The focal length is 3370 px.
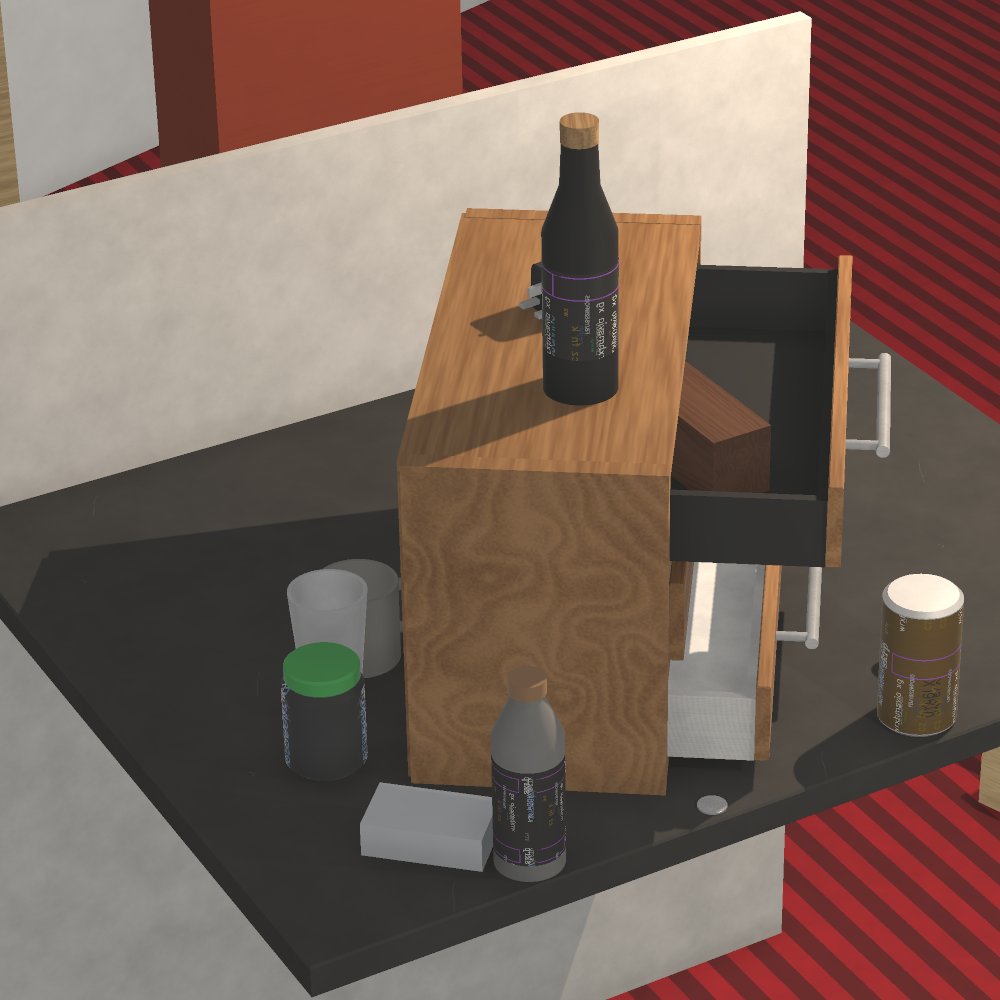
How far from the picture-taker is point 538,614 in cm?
263.0

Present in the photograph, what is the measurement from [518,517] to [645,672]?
0.554 ft

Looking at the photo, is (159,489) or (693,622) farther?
(159,489)

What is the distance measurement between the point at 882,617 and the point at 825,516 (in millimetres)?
181

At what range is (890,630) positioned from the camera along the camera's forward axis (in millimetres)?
2730

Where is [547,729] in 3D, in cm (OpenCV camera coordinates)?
(3.6, 17.4, 255.3)

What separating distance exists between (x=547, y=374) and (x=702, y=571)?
37.0 cm

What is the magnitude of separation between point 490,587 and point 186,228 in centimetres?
62.3

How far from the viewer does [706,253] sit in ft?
11.173

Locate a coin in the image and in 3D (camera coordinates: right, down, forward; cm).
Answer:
(712, 805), at (17.0, 24.4, 269.0)

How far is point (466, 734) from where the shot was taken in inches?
106.14

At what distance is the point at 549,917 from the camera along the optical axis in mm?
3717

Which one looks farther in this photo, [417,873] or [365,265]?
[365,265]

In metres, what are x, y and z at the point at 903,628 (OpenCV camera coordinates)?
(0.325, 0.104, 2.718)

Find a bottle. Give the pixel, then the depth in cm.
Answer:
(528, 781), 256.2 cm

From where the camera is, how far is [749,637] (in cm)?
286.5

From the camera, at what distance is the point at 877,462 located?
3.157 metres

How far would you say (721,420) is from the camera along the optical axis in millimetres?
2689

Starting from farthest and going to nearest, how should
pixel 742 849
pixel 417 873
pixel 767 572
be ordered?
1. pixel 742 849
2. pixel 767 572
3. pixel 417 873
